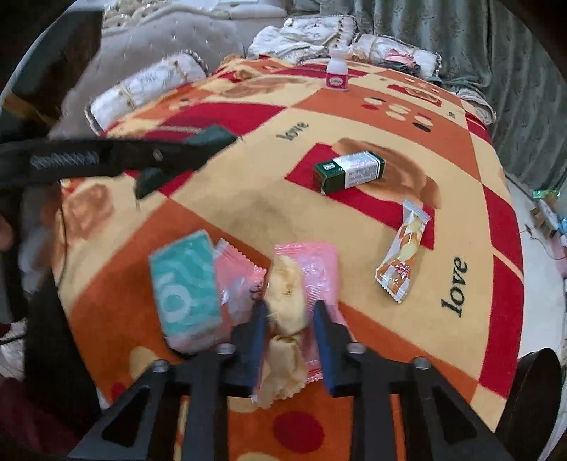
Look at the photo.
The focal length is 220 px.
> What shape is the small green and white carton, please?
A rectangular box
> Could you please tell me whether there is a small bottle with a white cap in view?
Yes, there is.
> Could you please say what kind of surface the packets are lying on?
A bed with a colourful patterned sheet
> how far is the spot at column 315, row 262 from the surface at column 196, row 288 in real life
Answer in centimeters. A rough figure will do. Say it as you would aloud.
eight centimetres
